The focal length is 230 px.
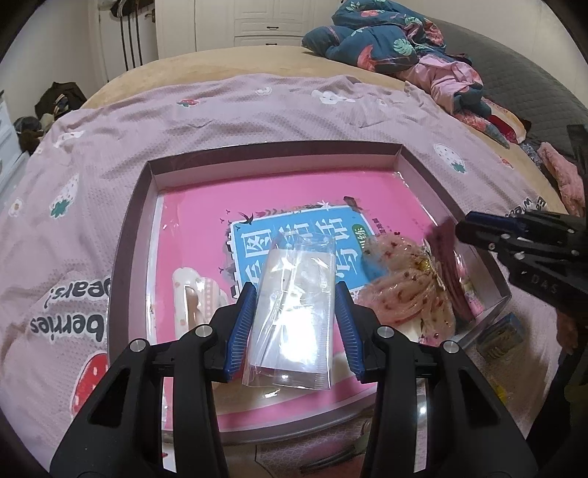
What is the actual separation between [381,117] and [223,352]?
0.443m

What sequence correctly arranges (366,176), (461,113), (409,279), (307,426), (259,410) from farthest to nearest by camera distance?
(461,113) > (366,176) > (409,279) > (259,410) > (307,426)

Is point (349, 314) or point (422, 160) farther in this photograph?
point (422, 160)

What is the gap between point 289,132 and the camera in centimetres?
27.9

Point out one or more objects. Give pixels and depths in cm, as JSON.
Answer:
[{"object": "box", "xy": [399, 154], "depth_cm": 25.8}]

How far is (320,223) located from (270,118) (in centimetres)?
19.1

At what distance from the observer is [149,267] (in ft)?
0.516

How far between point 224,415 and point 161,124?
1.175ft

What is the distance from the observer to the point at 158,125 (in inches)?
10.42

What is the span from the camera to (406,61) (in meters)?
0.680

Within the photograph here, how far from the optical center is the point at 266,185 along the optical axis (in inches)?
8.88

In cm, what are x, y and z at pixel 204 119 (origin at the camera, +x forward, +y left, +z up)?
(27.3, 12.7, 17.0)

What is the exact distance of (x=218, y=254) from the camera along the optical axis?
172 millimetres

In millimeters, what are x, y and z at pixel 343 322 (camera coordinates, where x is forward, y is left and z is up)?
(93, -21, -36)

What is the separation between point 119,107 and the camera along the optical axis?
0.327 meters

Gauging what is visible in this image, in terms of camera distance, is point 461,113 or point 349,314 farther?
point 461,113

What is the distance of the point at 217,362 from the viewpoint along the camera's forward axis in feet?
0.207

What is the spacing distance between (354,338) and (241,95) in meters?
0.422
